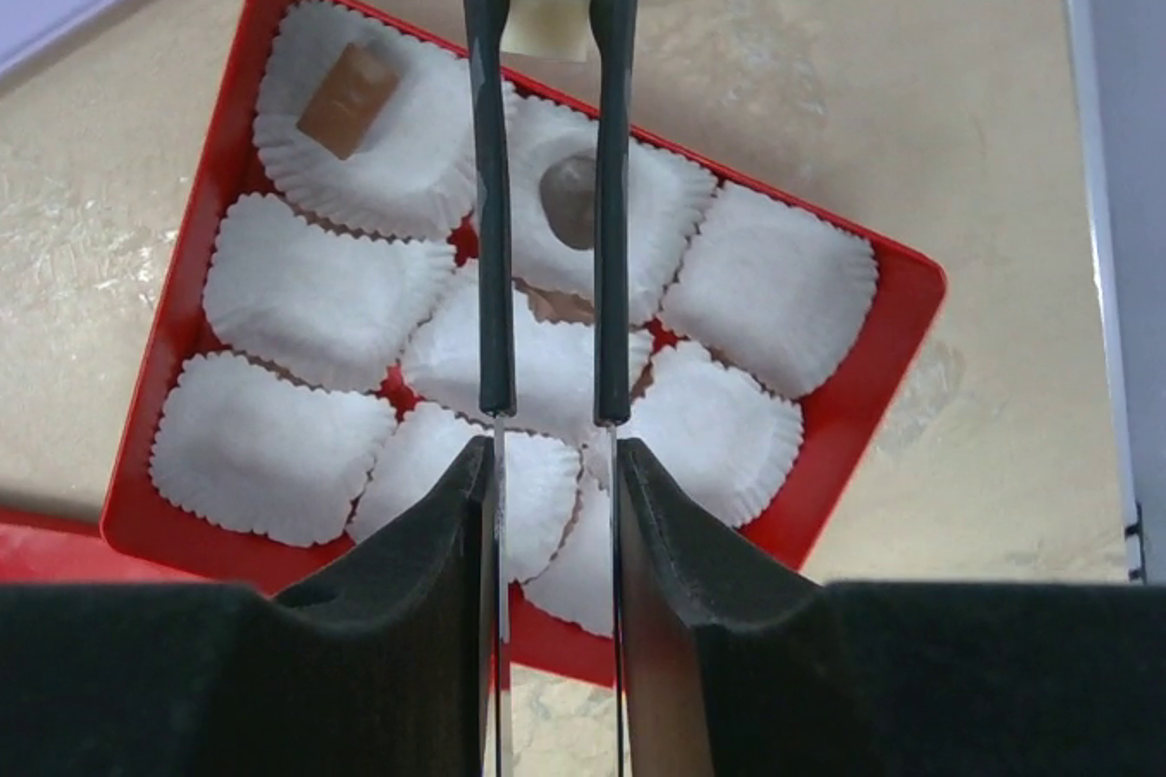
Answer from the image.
Operator: Estimate the real-world distance between the red box seen at x=159, y=534 and the chocolate seen at x=362, y=80. I need it in m. Leave out the unit.
Robot: 0.179
Operator: Let me know the length of the chocolate seen at x=362, y=80. I need it in m. Leave out the unit.
Robot: 0.036
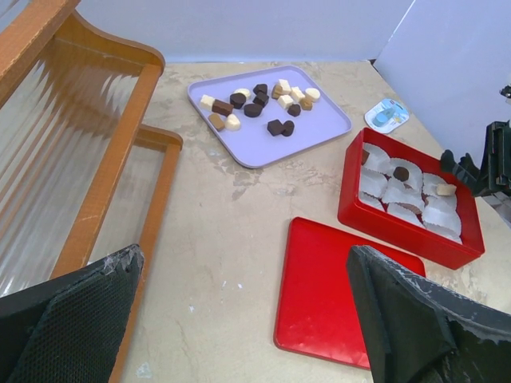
Operator: Estimate the real-world distance between the red box seen at x=371, y=221 and the chocolate seen at x=251, y=109. I need it in m. Leave out the unit.
Robot: 0.306
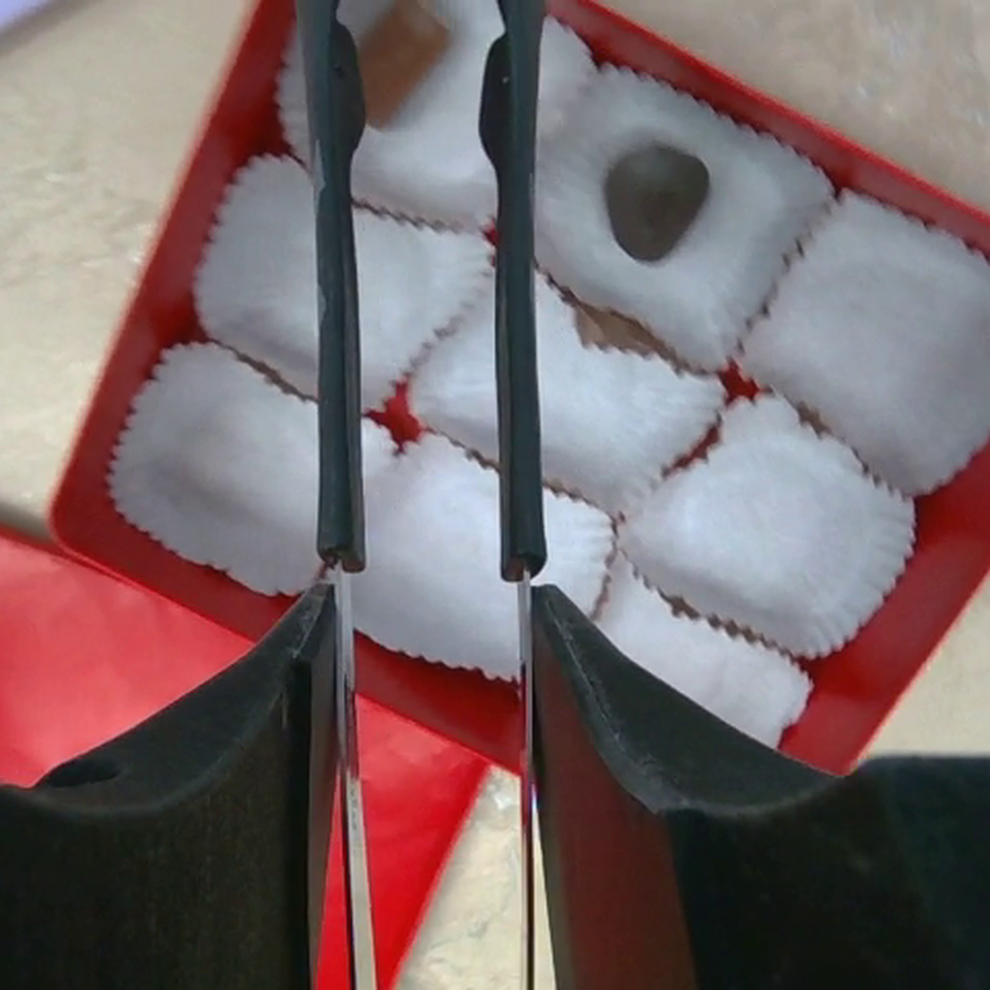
Operator: Estimate the real-world distance between the red box seen at x=972, y=514 and the chocolate seen at x=656, y=180. I need it in m. Leave out the unit.
Robot: 0.138
